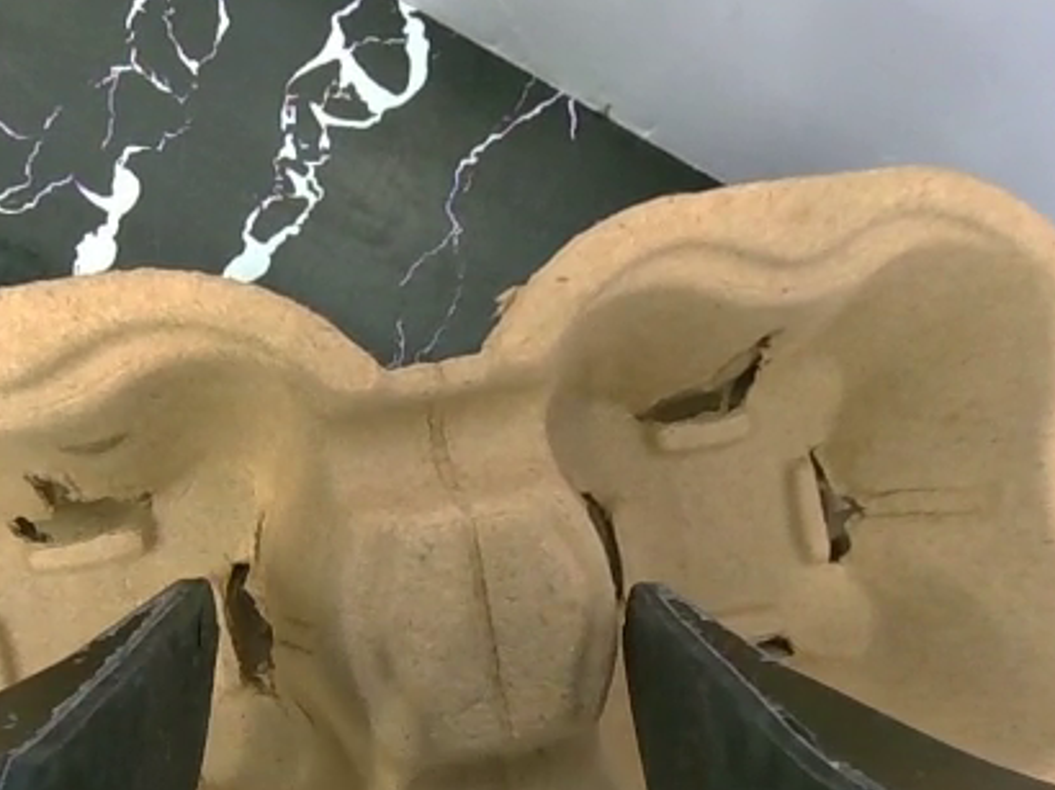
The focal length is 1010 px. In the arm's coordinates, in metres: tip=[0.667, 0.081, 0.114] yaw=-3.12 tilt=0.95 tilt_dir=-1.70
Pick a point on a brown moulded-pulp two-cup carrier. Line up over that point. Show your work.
Brown moulded-pulp two-cup carrier: pixel (834, 407)
Spot straight below the gripper: (417, 602)
Gap right in the picture ≈ 0.074 m
Gap up in the picture ≈ 0.031 m
Picture right, in the arm's axes = (cos(yaw), sin(yaw)) = (cos(-3.12), sin(-3.12)) = (-1.000, -0.022)
Picture up, in the arm's axes = (-sin(yaw), cos(yaw)) = (0.022, -1.000)
Move = gap right × picture right + gap up × picture up = 0.074 × (-1.000, -0.022) + 0.031 × (0.022, -1.000) = (-0.073, -0.033) m
Target = tip + move = (0.667, 0.081) + (-0.073, -0.033) = (0.594, 0.048) m
Distance to move = √((-0.073)² + (-0.033)²) = 0.080 m
Lined up before moving (within 0.02 m)? 0.080 ≥ 0.02, so no
